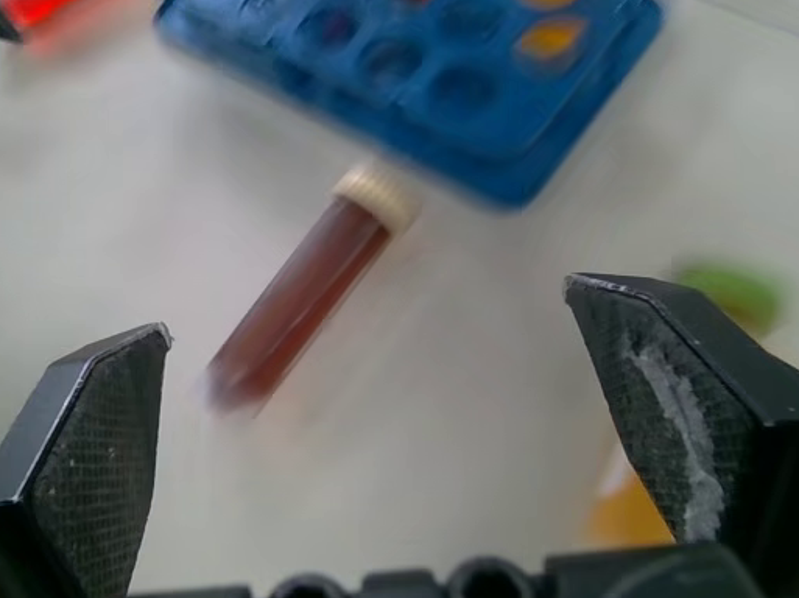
please estimate depth for the maroon tube seen at <290, 287>
I need it in cm. Answer in JSON. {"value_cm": 23.9}
need width of the maroon tube seen at <290, 287>
I need it in cm. Answer in JSON. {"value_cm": 2.7}
how long the maroon tube seen at <290, 287> is, in cm? Answer in JSON. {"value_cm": 12.5}
